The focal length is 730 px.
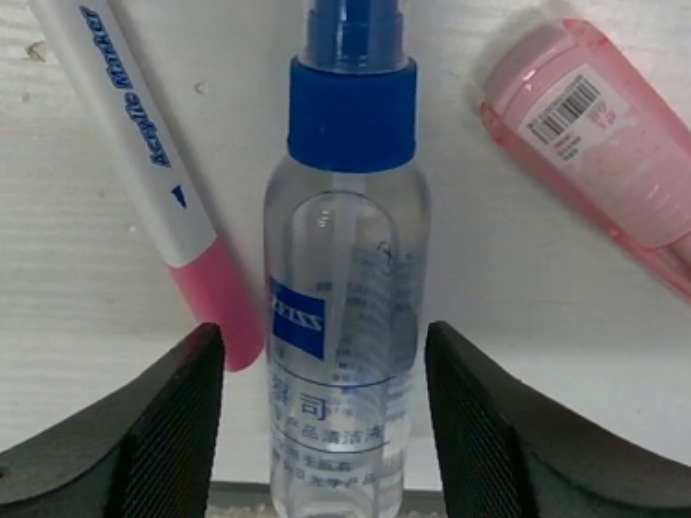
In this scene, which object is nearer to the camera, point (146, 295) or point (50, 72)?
point (50, 72)

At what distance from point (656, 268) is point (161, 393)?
0.344 feet

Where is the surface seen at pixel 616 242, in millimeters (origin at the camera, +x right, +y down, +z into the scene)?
(60, -4, 160)

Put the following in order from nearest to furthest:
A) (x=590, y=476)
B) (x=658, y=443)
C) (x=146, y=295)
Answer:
(x=590, y=476) < (x=146, y=295) < (x=658, y=443)

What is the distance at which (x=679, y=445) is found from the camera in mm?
193

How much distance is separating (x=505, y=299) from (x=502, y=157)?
0.036 m

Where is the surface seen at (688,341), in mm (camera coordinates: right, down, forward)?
(82, 20, 175)

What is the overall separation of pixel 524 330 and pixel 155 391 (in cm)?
9.8

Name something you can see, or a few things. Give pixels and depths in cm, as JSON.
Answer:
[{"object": "blue cap", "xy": [354, 117], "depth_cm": 11.9}, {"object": "pink-capped marker", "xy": [98, 65], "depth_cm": 12.7}, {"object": "pink eraser", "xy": [640, 166], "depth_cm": 13.9}]

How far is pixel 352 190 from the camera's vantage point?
0.408 ft

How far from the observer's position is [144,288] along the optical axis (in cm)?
16.3

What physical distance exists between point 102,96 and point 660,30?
0.344 ft

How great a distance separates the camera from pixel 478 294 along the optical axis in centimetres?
16.7

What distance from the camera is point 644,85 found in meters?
0.135

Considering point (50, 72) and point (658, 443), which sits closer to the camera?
point (50, 72)

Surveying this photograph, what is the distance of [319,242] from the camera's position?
0.128m

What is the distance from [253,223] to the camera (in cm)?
15.6

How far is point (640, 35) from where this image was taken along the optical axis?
0.450 feet
